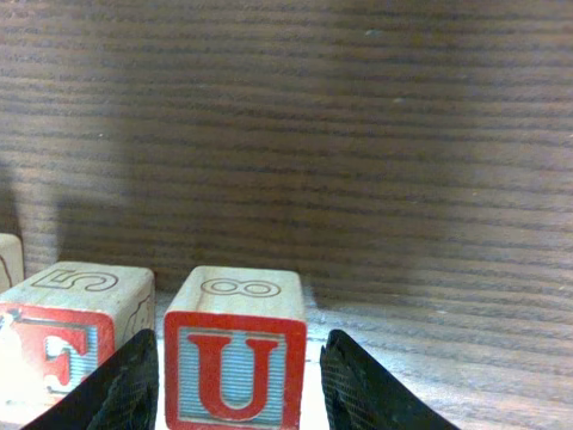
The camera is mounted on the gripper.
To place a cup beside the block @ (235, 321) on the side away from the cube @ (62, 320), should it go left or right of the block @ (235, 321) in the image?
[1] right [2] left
[1] right
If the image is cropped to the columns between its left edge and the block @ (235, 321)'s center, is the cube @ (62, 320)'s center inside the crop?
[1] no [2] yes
[2] yes
